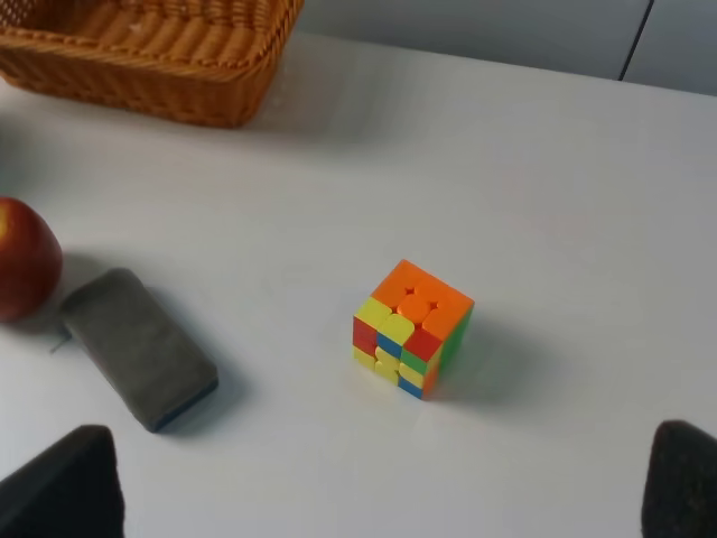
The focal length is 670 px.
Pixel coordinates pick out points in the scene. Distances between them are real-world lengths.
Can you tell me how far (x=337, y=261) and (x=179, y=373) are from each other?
0.145m

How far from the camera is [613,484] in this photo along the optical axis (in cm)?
41.2

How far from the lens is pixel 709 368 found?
0.458 metres

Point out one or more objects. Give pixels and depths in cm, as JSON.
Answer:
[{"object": "basket", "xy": [151, 56], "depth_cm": 50.5}, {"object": "apple", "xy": [25, 260], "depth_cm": 42.9}, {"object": "eraser", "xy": [140, 349], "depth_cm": 42.5}]

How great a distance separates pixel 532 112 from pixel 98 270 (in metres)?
0.384

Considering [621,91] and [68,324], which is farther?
[621,91]

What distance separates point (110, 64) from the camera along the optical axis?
0.508 metres

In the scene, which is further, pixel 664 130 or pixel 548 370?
pixel 664 130

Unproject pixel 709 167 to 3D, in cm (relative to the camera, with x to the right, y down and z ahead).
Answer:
(29.2, -8.8, 56.3)

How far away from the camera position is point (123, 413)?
0.431m

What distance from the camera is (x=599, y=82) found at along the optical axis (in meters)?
0.622

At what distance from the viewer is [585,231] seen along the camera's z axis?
0.522 meters

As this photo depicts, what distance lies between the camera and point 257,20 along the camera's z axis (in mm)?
636

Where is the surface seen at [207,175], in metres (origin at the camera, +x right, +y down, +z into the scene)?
(-0.120, -0.080, 0.547)

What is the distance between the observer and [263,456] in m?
0.417

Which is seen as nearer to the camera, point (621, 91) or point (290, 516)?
point (290, 516)

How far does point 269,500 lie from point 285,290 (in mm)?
148

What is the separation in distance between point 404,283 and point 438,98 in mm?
249
